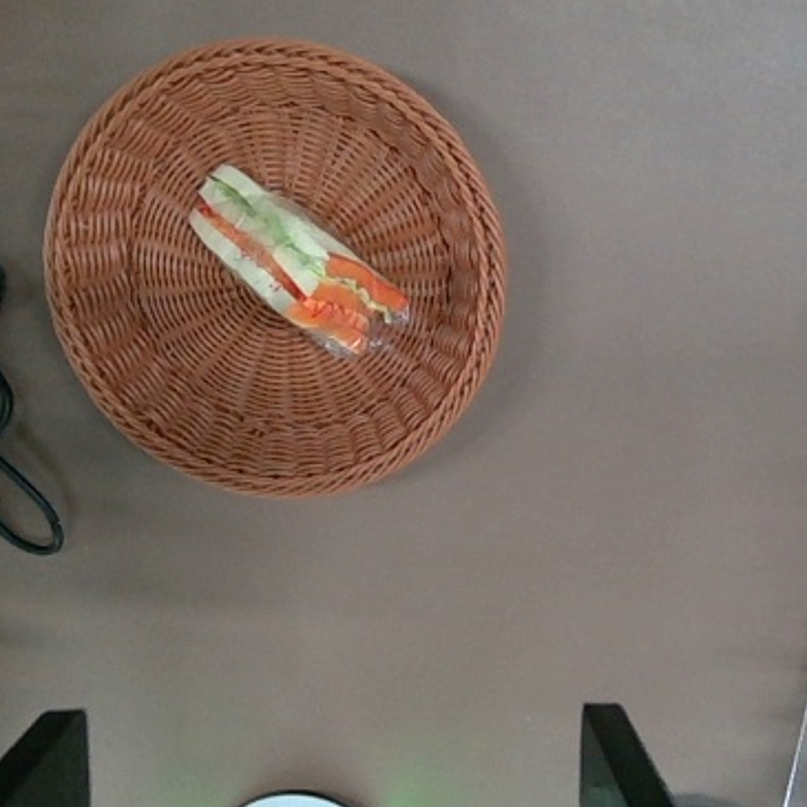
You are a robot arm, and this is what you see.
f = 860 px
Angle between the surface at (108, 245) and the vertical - 37 deg
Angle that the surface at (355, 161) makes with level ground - 4 deg
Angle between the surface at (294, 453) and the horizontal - 50 deg
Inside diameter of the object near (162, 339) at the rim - 10.8 in
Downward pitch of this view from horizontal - 72 deg
